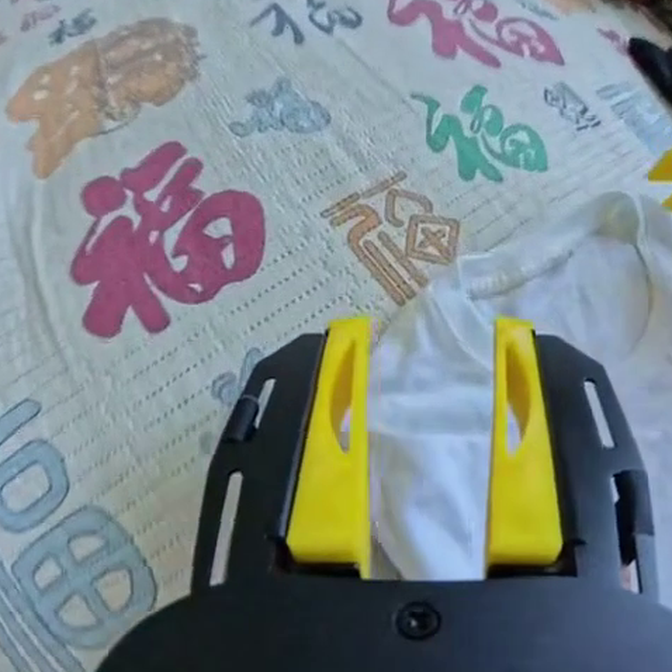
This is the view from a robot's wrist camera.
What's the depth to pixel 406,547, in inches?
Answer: 10 in or so.
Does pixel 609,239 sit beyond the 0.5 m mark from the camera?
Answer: No
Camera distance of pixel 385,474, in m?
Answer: Approximately 0.26 m.
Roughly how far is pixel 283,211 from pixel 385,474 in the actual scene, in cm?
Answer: 22 cm
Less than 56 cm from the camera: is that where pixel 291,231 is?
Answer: Yes
